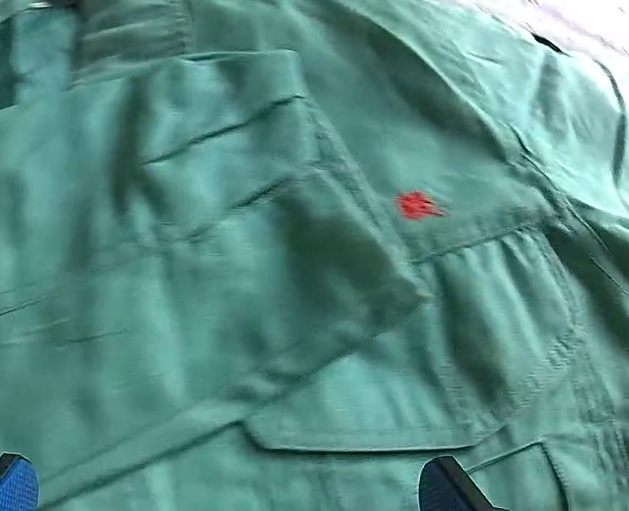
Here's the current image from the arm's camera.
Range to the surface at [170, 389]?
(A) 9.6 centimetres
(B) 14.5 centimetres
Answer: B
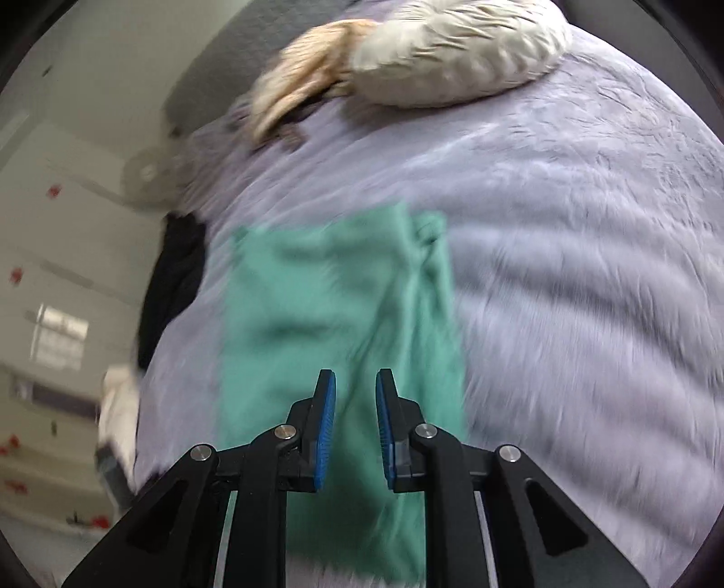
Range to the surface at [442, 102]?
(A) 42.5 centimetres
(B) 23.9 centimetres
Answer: B
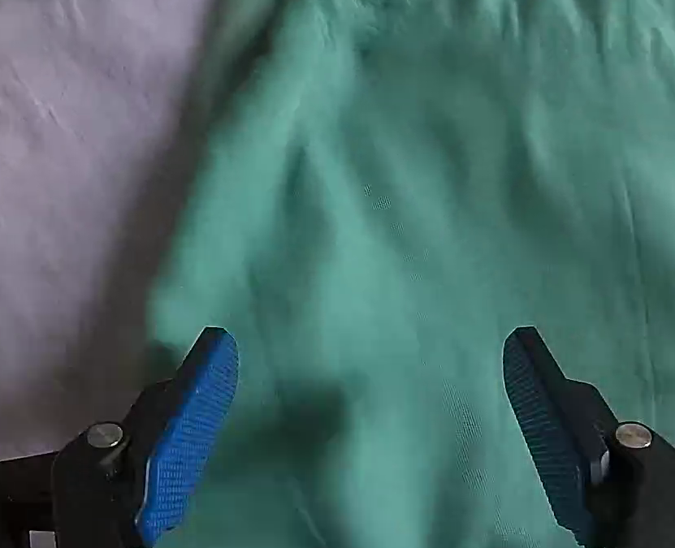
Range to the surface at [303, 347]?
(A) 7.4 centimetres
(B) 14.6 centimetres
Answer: B
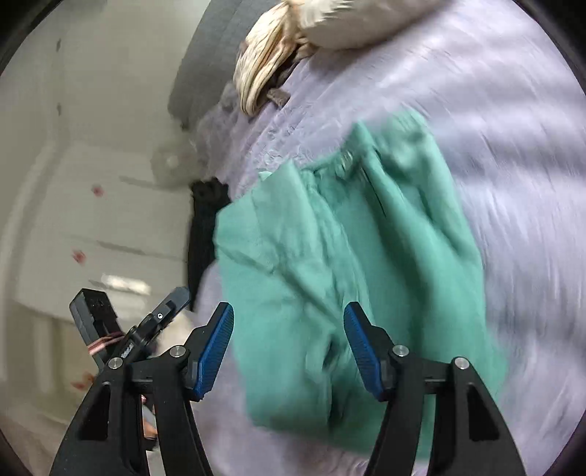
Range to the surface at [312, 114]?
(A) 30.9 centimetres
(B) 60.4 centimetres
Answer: A
